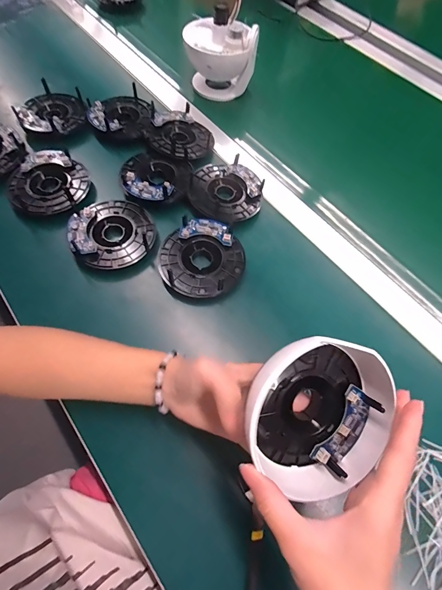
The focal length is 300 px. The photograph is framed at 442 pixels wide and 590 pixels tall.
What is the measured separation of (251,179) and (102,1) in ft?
2.114

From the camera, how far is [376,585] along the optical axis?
16.1cm

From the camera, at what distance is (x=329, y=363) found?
0.239m

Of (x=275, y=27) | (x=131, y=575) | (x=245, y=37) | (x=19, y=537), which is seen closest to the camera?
(x=19, y=537)

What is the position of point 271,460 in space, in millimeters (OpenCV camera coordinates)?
(39, 126, 231)

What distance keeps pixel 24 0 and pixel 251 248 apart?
2.524ft

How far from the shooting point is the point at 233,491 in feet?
0.898

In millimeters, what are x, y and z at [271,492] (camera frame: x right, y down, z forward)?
(32, 124, 190)

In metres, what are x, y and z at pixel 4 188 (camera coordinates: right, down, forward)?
(-0.287, -0.141, 0.402)

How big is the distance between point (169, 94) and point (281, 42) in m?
0.318

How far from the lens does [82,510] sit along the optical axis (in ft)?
1.151

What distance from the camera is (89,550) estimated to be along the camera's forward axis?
1.078ft

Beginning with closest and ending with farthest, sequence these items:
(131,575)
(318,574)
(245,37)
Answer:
1. (318,574)
2. (131,575)
3. (245,37)

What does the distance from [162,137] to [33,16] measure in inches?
20.55

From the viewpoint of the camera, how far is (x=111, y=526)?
35.2cm

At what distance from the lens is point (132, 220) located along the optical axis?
1.259 feet

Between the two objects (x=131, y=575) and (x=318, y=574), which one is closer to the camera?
(x=318, y=574)

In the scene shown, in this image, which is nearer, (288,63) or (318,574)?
(318,574)

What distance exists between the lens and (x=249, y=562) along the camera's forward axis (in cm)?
24.9

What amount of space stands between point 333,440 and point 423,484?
0.420 feet

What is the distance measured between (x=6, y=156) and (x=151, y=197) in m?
0.213

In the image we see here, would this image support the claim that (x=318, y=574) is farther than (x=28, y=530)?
No

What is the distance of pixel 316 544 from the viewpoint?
172 mm
